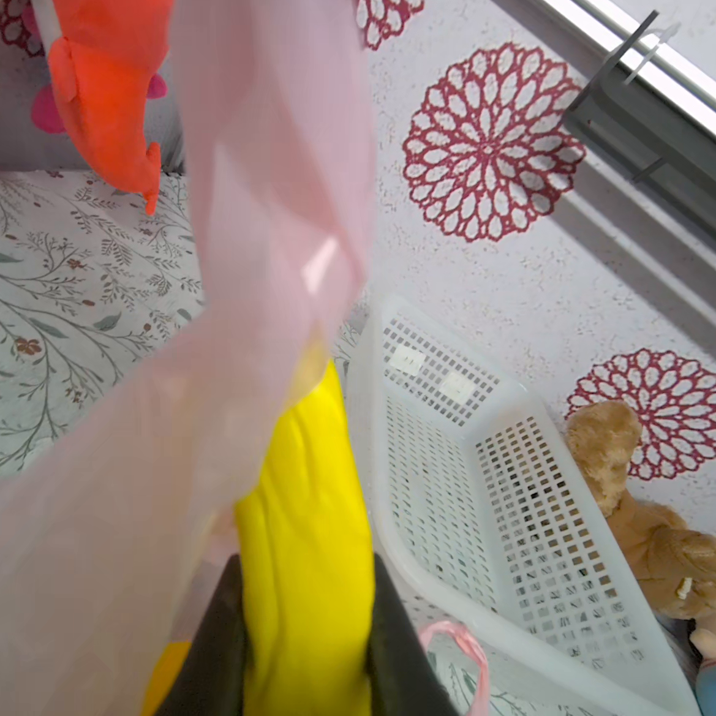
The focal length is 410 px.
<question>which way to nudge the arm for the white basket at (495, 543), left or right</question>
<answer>right</answer>
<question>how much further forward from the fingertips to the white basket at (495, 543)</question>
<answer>roughly 9.6 in</answer>
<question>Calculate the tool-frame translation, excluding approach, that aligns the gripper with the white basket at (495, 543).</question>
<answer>7.9 in right, 11.2 in down</answer>
